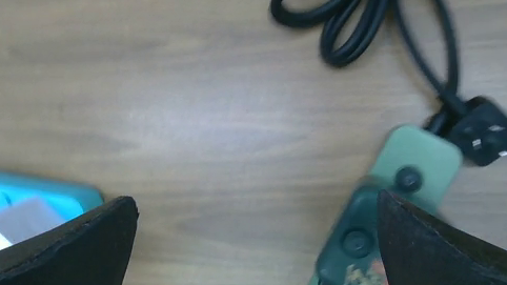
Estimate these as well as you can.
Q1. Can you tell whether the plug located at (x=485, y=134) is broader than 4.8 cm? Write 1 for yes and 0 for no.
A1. 0

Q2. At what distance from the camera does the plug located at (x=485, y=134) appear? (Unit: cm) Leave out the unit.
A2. 24.7

